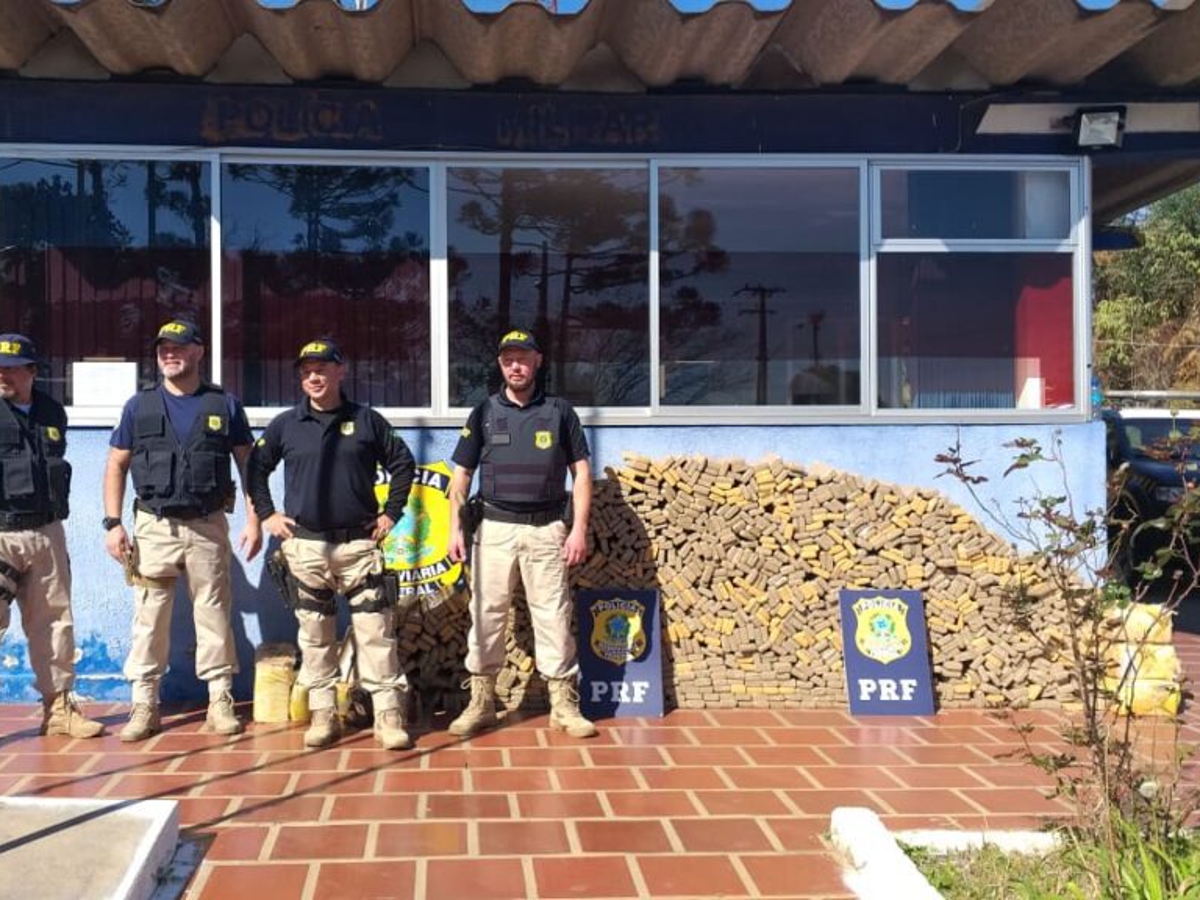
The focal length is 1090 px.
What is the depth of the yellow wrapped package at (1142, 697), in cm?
558.2
